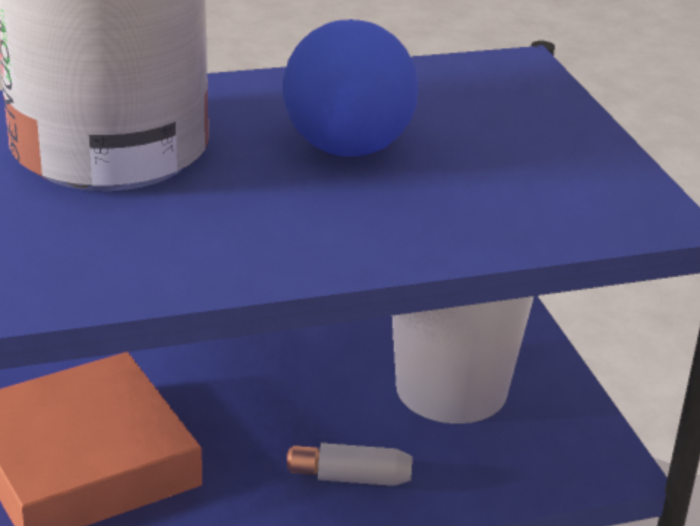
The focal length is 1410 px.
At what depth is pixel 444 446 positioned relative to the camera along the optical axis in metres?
0.644

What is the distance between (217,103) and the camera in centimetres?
63.7

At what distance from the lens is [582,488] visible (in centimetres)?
62.3

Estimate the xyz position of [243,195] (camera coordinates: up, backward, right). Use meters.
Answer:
(0.027, -0.568, -0.043)

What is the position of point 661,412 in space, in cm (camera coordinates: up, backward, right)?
(-20.8, -194.6, 43.3)

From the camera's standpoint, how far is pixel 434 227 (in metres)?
0.553

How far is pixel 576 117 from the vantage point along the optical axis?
64.0 cm

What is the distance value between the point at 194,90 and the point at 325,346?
188 mm

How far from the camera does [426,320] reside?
0.625 metres

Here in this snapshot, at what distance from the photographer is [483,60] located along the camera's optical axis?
0.689m

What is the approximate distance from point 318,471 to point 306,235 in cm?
12.2

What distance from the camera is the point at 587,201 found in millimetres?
575
